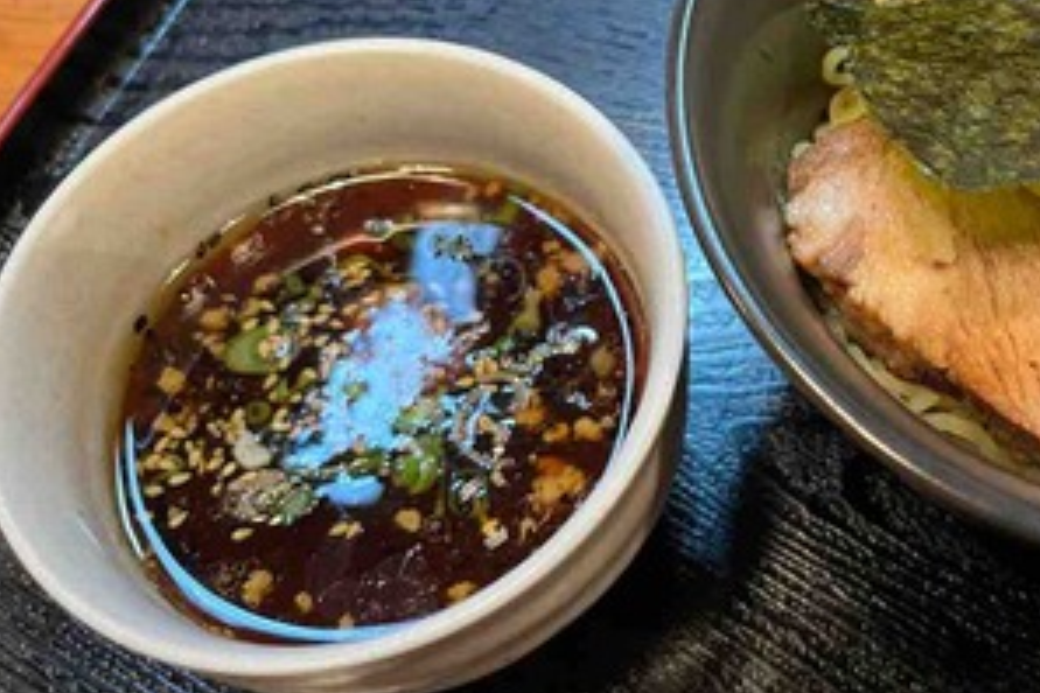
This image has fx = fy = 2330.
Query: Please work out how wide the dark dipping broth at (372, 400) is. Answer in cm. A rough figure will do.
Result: About 10 cm.
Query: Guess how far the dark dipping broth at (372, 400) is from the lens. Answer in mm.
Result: Close to 423 mm.
